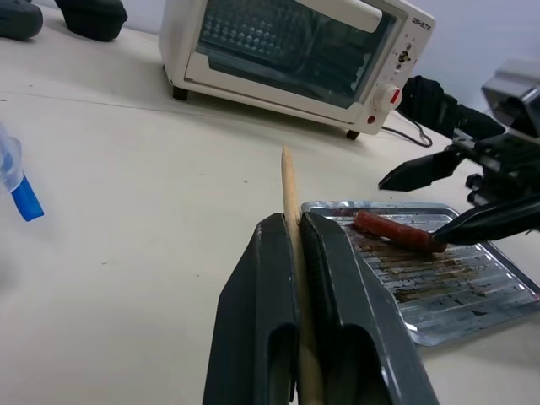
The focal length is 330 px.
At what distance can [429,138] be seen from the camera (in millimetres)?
808

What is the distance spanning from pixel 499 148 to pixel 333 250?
0.268 meters

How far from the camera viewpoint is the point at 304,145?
1.463ft

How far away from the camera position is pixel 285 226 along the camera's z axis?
0.274 feet

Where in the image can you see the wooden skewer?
(289, 190)

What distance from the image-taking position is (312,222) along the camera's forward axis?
85 mm

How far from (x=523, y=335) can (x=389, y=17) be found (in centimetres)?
37.8

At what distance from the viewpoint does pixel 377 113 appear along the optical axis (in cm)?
49.4

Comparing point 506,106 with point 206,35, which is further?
point 206,35

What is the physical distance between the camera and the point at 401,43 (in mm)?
438

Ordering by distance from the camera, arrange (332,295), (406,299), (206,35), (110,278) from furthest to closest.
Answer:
(206,35) > (406,299) > (110,278) > (332,295)

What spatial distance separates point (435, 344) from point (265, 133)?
1.016 ft

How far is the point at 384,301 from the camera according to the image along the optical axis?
6.4cm

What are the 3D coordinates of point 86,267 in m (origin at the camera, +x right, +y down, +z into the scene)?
(-0.092, 0.033, 0.170)

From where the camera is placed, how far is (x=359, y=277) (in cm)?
6.7

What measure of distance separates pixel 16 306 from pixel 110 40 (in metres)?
0.505

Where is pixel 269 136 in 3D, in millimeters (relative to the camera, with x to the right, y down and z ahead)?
(4, -87, 429)

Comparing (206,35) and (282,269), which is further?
(206,35)
